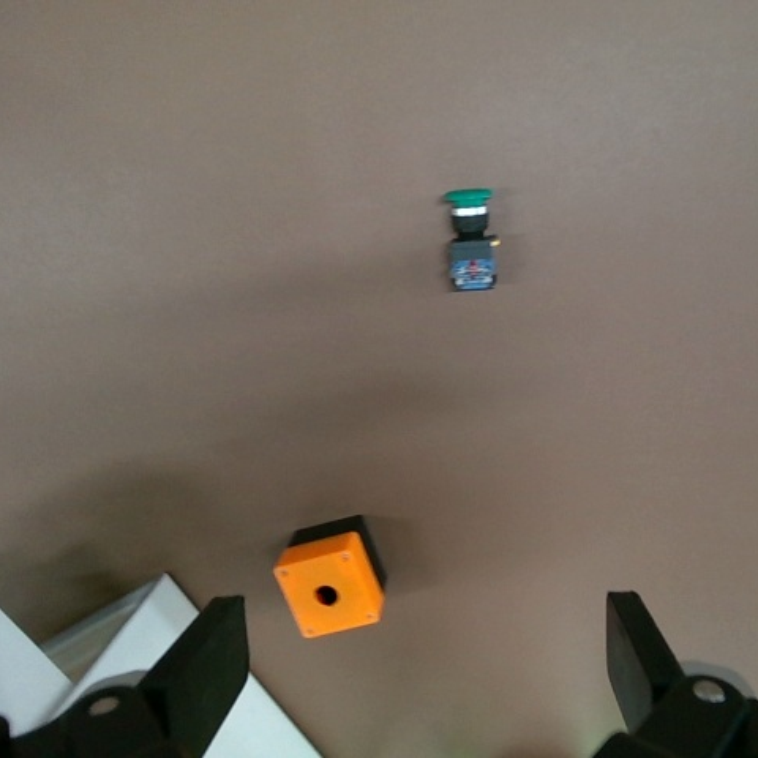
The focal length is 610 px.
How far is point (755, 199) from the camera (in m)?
0.488
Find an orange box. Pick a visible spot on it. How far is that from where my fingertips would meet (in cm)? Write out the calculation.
Where the fingertips would meet: at (427, 603), depth ≈ 16.4 cm
Orange box: at (329, 572), depth ≈ 54.1 cm
Ahead = object depth − fingertip depth = 54.1 − 16.4 = 37.7 cm
Right of the fingertips ≈ -11.2 cm
Down from the fingertips ≈ 11.0 cm
Distance = √(ahead² + right² + down²) = √(37.7² + (-11.2)² + 11.0²) = 40.8 cm
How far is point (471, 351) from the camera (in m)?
0.535
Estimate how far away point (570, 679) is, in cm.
64.6
